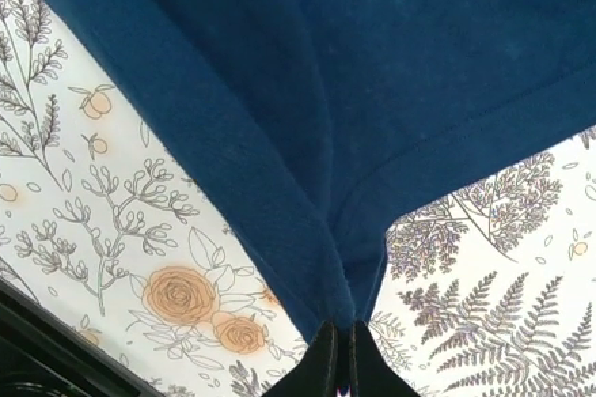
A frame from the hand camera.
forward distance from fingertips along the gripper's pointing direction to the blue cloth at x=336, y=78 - 5.1 in.
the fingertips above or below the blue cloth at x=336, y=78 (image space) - Below.
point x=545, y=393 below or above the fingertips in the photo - Below.
